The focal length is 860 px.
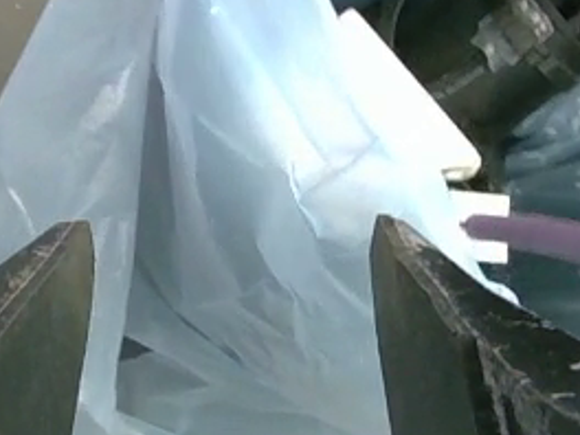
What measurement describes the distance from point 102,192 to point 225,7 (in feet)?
0.192

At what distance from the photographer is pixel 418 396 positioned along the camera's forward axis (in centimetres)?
11.4

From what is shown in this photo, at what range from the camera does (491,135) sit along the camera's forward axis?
296 mm

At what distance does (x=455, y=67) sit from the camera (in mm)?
279

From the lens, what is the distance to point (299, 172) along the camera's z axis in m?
0.185

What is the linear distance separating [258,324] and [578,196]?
6.67 inches

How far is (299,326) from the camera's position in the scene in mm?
212

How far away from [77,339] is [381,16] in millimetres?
175

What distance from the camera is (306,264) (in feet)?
0.644

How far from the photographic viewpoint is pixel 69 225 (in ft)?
0.459

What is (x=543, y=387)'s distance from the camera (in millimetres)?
81

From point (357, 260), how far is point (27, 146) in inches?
3.51

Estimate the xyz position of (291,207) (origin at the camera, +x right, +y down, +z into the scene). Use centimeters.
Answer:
(0.0, -0.2, 18.7)

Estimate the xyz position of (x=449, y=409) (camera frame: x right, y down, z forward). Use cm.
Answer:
(1.7, 2.1, 9.9)

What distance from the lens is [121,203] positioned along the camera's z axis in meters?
0.209

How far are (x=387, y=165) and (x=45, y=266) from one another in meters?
0.089

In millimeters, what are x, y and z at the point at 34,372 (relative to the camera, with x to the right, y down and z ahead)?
(-32, 19, 107)
